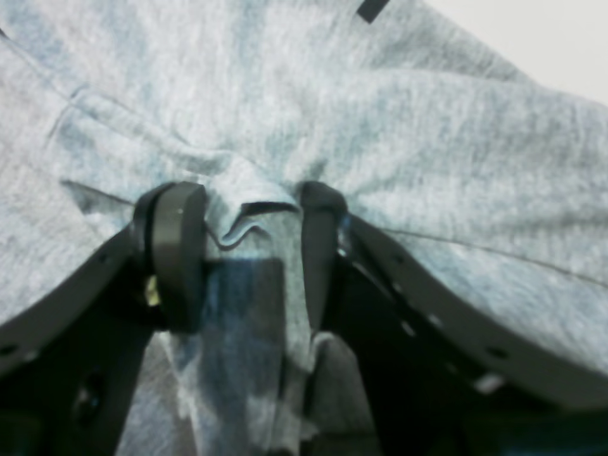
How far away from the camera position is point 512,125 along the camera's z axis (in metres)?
0.114

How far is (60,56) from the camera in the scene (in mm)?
116

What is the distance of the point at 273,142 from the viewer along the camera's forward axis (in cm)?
11.4

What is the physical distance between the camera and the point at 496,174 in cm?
11.6

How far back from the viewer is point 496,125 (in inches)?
4.51

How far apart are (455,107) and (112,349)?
0.387 feet

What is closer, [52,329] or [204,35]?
[52,329]

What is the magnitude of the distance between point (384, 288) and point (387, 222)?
0.042 meters

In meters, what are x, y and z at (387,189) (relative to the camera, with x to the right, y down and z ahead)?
(0.026, -0.012, 0.113)

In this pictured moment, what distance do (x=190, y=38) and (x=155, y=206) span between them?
6.9 centimetres

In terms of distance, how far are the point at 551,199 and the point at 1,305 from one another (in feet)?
0.591

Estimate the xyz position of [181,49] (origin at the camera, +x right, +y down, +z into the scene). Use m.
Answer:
(-0.043, -0.063, 0.118)

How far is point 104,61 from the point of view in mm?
117

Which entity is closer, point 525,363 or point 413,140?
point 525,363

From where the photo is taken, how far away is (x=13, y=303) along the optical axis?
0.106 meters

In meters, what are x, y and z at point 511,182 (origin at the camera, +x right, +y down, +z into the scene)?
(0.065, -0.014, 0.116)

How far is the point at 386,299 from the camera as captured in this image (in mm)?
73

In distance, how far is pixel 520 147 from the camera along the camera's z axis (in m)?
0.115
